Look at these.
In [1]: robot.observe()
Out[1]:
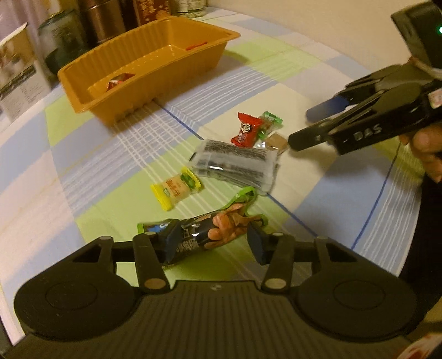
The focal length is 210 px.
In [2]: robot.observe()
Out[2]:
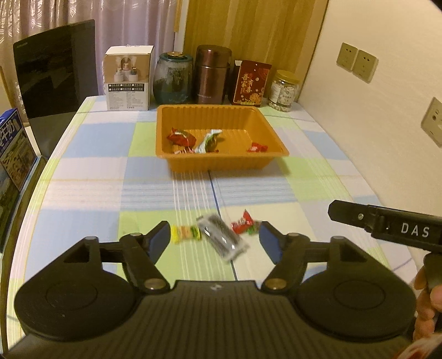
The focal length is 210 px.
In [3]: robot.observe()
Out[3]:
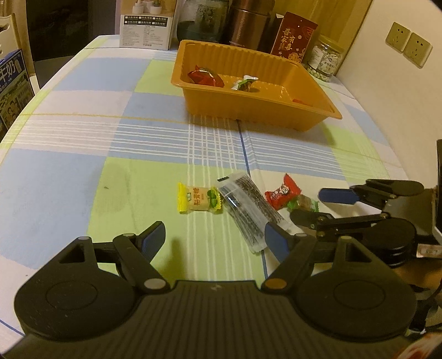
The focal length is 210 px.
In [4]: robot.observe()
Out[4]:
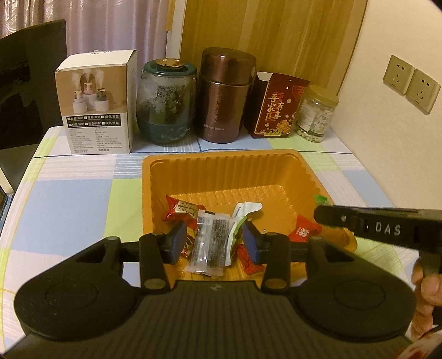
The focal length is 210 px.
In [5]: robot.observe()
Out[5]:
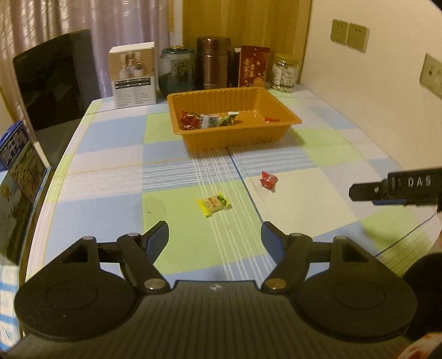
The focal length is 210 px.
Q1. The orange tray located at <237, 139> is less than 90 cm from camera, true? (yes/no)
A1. yes

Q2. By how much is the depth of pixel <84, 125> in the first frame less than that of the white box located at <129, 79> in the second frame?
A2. 23.2 cm

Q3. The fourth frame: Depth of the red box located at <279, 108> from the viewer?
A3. approximately 43.8 cm

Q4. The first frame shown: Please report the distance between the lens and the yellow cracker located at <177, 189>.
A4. approximately 19.6 cm

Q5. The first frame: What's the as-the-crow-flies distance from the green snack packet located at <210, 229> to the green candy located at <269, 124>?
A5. approximately 14.2 cm

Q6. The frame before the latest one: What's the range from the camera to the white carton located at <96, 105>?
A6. approximately 29.4 cm

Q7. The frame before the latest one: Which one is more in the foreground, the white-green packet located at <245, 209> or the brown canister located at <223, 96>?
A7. the white-green packet

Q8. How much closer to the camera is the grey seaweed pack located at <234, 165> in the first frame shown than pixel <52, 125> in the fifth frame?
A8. 48.4 cm

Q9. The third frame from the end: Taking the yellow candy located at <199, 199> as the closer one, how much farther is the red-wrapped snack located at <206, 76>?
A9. approximately 12.8 cm

